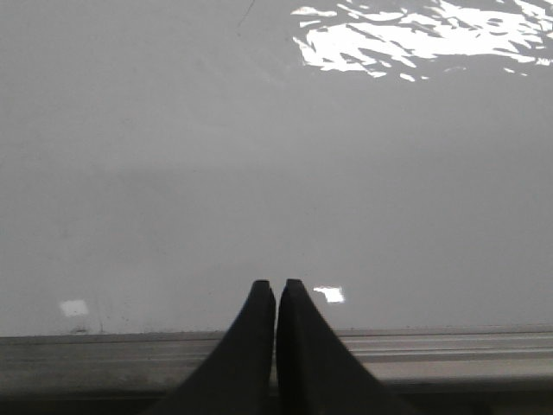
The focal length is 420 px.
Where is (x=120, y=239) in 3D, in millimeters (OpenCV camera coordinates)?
(-59, 18, 161)

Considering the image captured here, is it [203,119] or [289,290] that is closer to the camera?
[289,290]

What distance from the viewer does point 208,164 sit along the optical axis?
0.163 meters

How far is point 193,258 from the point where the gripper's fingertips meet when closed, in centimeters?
5.3

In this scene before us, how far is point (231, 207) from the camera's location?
161 millimetres

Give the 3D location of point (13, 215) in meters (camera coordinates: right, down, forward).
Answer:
(-0.101, 0.010, 0.164)

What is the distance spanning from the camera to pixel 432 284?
15.4 cm

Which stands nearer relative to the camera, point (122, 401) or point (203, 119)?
point (122, 401)

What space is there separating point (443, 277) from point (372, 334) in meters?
0.032

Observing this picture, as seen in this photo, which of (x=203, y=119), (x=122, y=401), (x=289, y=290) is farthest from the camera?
(x=203, y=119)

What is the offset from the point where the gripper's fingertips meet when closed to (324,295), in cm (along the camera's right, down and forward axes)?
(1.8, 0.5, 3.9)

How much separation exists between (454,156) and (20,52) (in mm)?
176

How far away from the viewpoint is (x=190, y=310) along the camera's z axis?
15.7 centimetres

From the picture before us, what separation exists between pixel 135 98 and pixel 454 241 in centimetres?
13.3

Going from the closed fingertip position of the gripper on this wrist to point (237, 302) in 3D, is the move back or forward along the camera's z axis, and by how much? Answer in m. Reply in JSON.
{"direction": "forward", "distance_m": 0.040}

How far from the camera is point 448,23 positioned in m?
0.171

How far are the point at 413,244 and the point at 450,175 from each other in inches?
1.19

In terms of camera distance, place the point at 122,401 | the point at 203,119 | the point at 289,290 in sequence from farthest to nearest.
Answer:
the point at 203,119 → the point at 122,401 → the point at 289,290

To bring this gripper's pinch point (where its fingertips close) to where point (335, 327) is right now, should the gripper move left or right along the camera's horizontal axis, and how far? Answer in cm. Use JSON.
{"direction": "right", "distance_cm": 2.1}

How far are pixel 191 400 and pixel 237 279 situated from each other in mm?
95

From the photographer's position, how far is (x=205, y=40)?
6.67 inches

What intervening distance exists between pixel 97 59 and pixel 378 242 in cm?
13.1

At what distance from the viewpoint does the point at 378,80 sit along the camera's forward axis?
167 mm

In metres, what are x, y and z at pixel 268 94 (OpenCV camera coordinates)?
(-0.003, -0.037, 0.165)

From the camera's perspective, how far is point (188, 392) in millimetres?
65

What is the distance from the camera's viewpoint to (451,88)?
16.7 cm
